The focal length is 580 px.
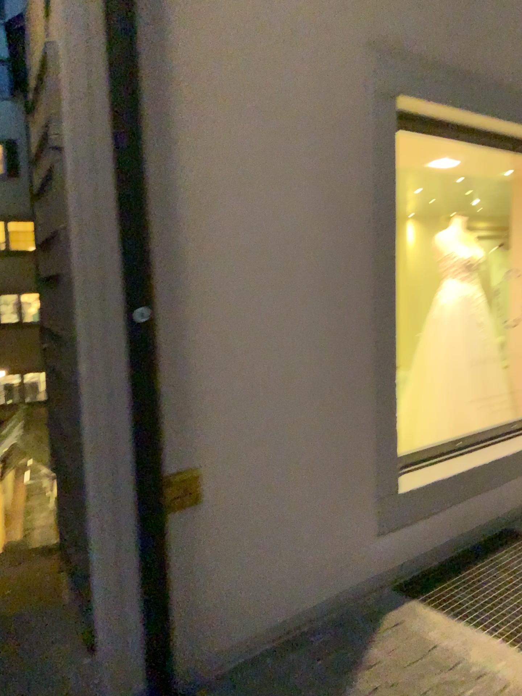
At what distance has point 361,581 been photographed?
2406 millimetres

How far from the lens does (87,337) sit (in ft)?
6.09

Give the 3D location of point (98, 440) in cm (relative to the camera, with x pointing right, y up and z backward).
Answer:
(-50, -31, -177)

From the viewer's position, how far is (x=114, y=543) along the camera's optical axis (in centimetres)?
174

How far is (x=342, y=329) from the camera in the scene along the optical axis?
2.25m

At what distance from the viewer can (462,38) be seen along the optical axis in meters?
2.60

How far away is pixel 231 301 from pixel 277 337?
234 millimetres

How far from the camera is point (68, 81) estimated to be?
161 centimetres

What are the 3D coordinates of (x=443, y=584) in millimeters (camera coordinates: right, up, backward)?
(794, -1057, -2496)

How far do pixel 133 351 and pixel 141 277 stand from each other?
0.72 ft

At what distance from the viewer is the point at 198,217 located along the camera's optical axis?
1.84 m

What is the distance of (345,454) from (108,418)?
1002mm

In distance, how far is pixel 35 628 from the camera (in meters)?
2.23

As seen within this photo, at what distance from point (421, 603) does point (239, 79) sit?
83.3 inches

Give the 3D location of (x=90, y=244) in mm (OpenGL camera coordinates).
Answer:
(-486, 273, -1646)

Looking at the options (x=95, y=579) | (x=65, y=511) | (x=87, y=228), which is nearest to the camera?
(x=87, y=228)

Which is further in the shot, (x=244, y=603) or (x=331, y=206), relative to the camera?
(x=331, y=206)

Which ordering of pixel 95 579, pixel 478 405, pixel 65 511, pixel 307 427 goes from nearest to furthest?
pixel 95 579 → pixel 307 427 → pixel 65 511 → pixel 478 405

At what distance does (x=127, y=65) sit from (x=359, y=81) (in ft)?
3.29

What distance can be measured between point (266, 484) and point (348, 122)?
140 centimetres

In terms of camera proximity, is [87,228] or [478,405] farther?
[478,405]

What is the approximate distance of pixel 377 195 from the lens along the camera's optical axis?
234 centimetres

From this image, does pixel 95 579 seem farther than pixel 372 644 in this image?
No
